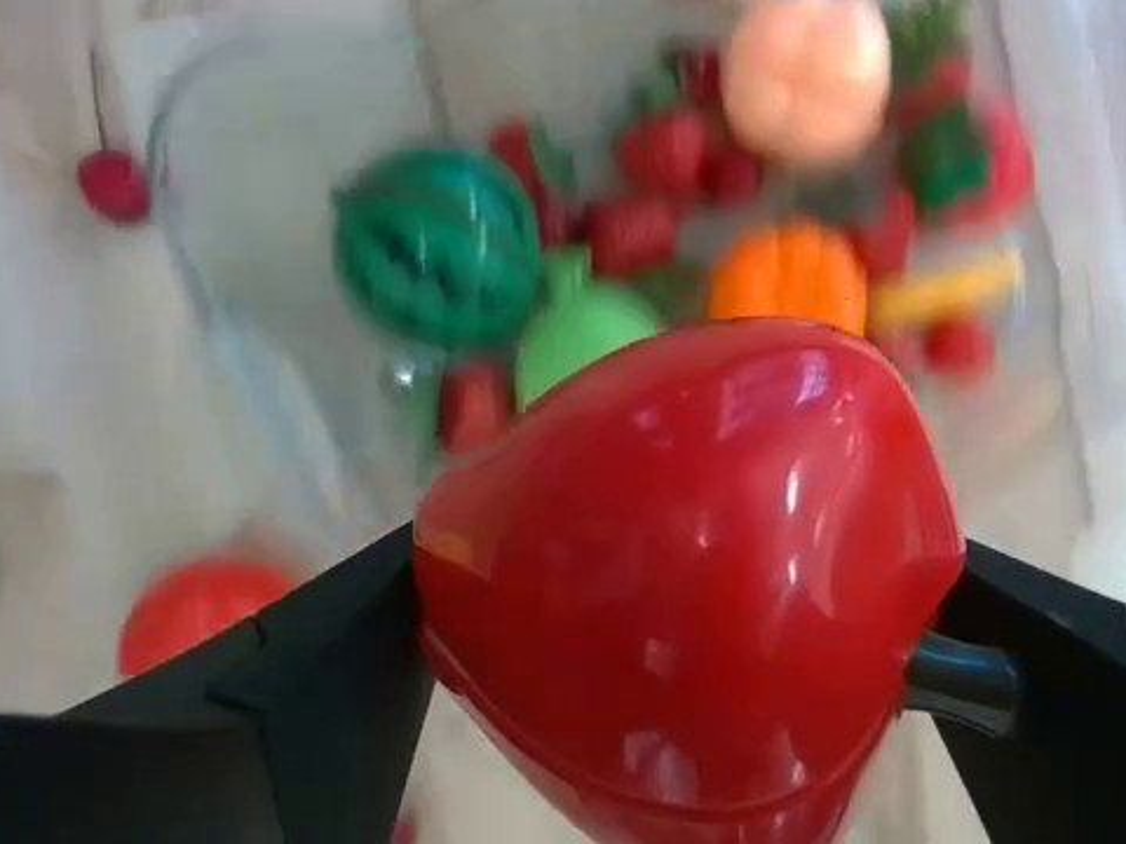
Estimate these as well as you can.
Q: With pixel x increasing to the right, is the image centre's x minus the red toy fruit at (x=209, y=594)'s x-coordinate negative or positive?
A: positive
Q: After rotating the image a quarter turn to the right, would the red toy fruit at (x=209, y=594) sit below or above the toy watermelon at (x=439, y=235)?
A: above
